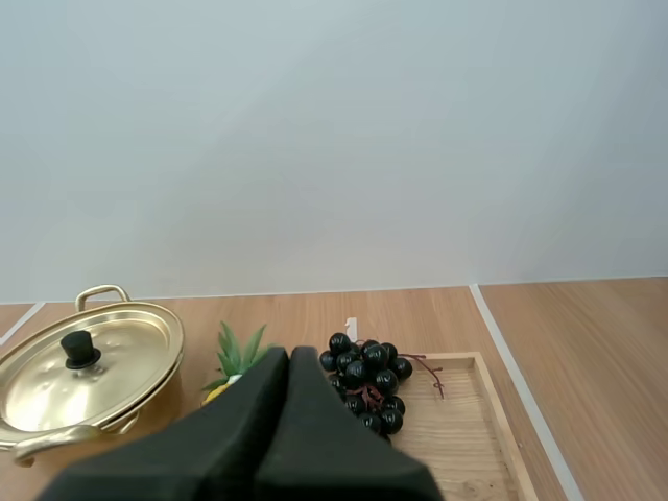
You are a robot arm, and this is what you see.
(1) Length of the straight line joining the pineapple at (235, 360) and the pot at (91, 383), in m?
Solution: It comes to 0.117 meters.
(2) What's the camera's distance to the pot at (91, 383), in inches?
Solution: Somewhere near 13.1 inches.
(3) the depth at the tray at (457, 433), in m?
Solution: Approximately 0.344 meters.
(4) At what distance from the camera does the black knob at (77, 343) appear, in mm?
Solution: 342 millimeters from the camera.
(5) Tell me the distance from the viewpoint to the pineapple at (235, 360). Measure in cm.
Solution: The pineapple at (235, 360) sits about 36.9 centimeters away.
